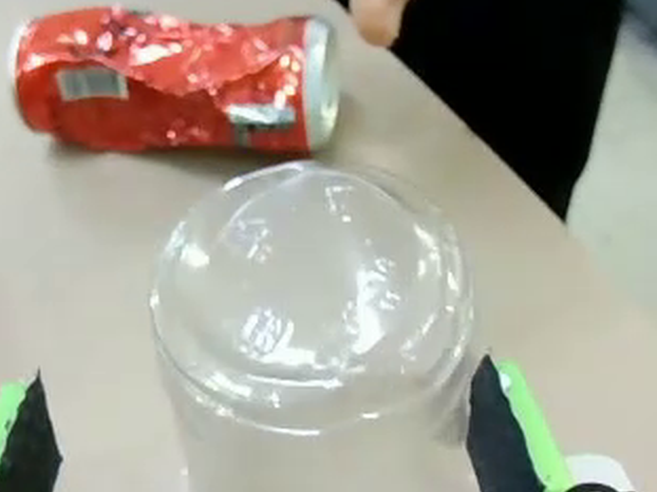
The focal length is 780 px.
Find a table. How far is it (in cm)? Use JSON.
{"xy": [32, 254], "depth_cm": 28.9}
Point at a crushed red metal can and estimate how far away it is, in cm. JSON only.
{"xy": [170, 81], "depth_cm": 28.3}
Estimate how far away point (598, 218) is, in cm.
133.1
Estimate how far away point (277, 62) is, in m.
0.270
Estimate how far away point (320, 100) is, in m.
0.272
